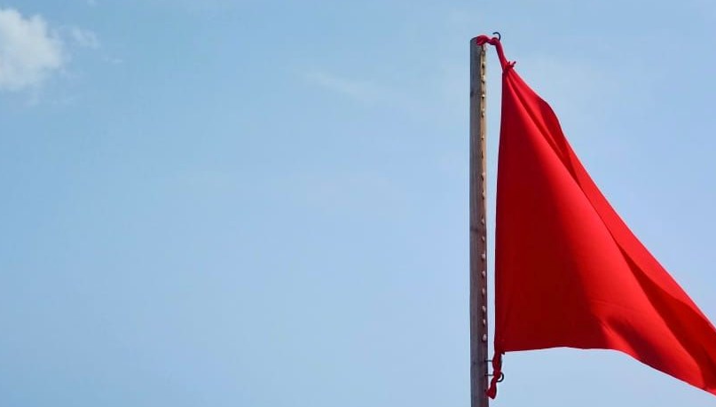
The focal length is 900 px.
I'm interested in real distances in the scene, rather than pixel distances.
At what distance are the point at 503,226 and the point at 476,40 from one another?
949 millimetres

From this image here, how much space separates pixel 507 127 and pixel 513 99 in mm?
143

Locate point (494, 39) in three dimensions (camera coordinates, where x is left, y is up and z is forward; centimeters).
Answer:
(-69, 83, 467)

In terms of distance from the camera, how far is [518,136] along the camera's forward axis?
15.3ft

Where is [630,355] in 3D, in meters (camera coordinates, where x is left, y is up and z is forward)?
(-1.24, -0.69, 4.10)

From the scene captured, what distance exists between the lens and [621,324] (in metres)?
4.17

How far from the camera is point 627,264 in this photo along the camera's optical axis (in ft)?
14.7

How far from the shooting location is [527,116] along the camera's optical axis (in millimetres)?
4696

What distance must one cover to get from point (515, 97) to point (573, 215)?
28.2 inches

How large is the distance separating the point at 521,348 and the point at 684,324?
80 cm

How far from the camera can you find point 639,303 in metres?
4.26

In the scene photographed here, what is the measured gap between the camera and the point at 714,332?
4.25 metres

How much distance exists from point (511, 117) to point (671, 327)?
132 centimetres

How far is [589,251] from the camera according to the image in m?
4.33

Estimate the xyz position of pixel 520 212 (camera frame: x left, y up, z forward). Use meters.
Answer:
(-0.82, -0.05, 4.55)

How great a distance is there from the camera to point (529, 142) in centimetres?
462

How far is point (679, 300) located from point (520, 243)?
31.5 inches

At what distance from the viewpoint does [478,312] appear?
4.26 m
